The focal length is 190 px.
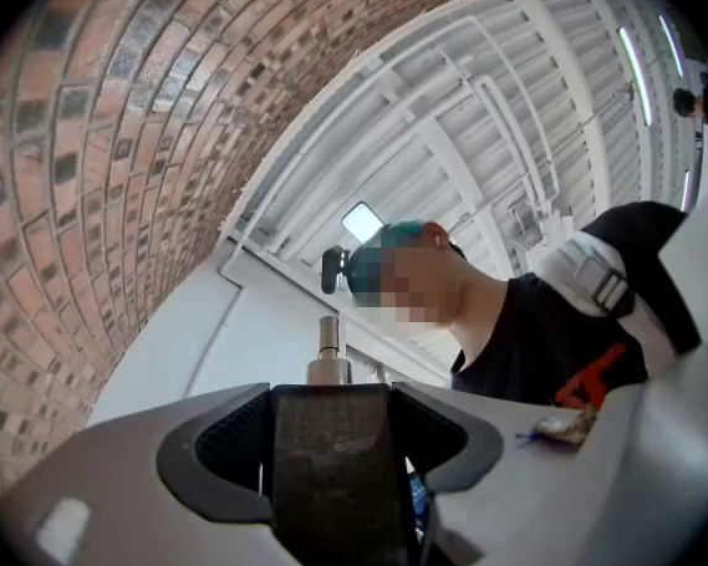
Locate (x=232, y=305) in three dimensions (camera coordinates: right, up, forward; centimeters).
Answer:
(-83.0, -14.8, 114.2)

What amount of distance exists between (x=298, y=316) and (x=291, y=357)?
39.4 cm

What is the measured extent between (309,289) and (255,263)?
0.55 meters

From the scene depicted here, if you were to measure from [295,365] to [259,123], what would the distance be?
1.40 meters

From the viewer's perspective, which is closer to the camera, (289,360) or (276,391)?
(276,391)

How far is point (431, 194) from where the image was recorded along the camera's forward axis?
1.49 m

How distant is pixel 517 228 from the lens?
5.353 feet

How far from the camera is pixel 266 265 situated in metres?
1.65

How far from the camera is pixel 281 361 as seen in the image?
46.78 inches

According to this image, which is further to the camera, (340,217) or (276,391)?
(340,217)

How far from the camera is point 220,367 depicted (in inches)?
33.79

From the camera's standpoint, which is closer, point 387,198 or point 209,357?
point 209,357

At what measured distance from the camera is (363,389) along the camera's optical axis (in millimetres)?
91

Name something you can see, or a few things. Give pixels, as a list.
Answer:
- metal pump [326,347]

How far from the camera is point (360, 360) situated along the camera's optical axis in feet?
7.43

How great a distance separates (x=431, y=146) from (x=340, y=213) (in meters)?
0.91

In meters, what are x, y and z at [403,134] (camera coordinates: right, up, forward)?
(0.309, 0.916, 0.982)

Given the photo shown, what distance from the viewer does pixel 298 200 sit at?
1.50m
